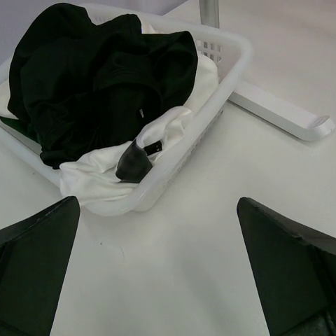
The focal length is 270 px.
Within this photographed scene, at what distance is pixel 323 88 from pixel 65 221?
1.294 ft

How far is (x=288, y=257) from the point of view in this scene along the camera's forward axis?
0.09m

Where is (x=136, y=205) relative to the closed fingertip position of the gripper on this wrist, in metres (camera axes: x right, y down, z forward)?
(-0.025, 0.013, 0.095)

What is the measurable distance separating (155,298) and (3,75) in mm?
392

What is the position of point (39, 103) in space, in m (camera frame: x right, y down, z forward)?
(-0.136, -0.068, 0.284)

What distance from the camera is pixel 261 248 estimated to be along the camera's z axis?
118mm

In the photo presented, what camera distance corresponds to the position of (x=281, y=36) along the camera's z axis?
457 millimetres

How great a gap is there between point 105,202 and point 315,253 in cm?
19.9

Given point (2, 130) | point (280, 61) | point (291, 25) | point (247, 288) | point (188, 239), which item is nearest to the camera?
point (247, 288)

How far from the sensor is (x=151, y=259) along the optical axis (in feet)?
1.04

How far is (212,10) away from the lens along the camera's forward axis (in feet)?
1.09

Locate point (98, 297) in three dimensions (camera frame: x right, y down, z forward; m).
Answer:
(-0.080, 0.150, 0.310)

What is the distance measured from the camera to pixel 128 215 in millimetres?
355

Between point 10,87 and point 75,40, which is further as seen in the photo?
point 10,87

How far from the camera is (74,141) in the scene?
0.29 metres

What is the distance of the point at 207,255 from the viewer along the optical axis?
30.5 cm

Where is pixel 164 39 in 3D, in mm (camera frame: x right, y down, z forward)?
(-4, -136, 290)

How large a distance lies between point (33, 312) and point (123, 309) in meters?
0.23

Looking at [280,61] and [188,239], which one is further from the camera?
[280,61]

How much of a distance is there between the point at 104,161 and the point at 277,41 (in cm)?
37.1

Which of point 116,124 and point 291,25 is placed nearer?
point 116,124

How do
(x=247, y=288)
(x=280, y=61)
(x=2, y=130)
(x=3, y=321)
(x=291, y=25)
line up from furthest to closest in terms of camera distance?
1. (x=291, y=25)
2. (x=280, y=61)
3. (x=2, y=130)
4. (x=247, y=288)
5. (x=3, y=321)

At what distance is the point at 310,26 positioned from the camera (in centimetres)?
45.3

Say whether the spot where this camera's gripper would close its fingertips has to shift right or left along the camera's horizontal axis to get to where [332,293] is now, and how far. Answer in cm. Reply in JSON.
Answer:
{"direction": "right", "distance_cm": 4.7}

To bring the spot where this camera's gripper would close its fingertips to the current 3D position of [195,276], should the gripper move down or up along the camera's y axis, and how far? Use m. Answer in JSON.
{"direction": "down", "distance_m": 0.098}

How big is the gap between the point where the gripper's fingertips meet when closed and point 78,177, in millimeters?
118

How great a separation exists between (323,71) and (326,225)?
23.6cm
